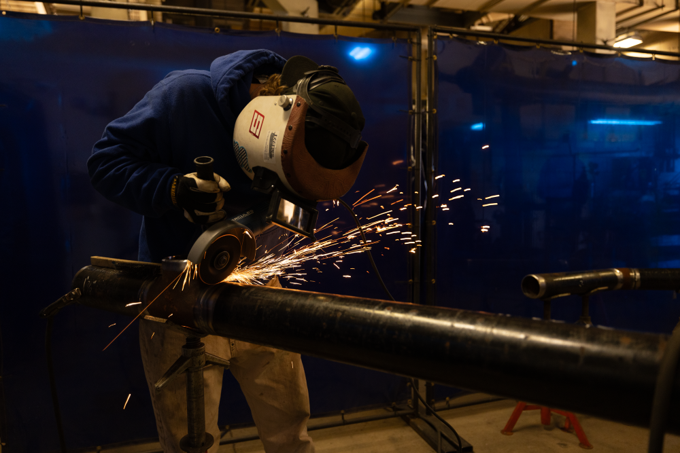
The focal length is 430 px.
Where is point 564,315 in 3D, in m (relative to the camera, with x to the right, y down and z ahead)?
(1.66, 0.66, 3.20)

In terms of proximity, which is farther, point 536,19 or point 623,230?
point 536,19

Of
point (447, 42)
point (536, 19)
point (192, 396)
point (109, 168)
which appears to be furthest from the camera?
point (536, 19)

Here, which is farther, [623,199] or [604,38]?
[604,38]

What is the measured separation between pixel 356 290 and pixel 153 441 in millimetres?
1560

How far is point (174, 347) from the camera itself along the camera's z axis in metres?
1.47

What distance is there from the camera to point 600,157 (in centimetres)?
317

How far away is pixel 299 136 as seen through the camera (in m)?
1.08

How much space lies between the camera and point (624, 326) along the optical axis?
3340 mm

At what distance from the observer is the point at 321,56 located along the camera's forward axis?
2660 millimetres

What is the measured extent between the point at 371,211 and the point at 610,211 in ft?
6.00

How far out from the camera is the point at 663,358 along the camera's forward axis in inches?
22.4

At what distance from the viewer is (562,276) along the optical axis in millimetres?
1934

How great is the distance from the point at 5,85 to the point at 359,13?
14.8ft

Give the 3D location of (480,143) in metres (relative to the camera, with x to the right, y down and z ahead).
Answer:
(0.94, -0.56, 2.91)

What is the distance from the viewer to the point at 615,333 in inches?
25.2

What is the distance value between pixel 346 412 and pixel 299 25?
10.6 feet

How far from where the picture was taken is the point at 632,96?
322 centimetres

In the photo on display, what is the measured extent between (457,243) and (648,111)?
1.84m

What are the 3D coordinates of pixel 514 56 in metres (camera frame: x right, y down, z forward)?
(1.18, -1.15, 2.94)

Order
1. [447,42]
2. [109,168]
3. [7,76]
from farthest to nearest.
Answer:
[447,42] > [7,76] > [109,168]

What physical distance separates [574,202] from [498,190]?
0.63m

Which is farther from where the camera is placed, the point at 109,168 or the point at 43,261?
the point at 43,261
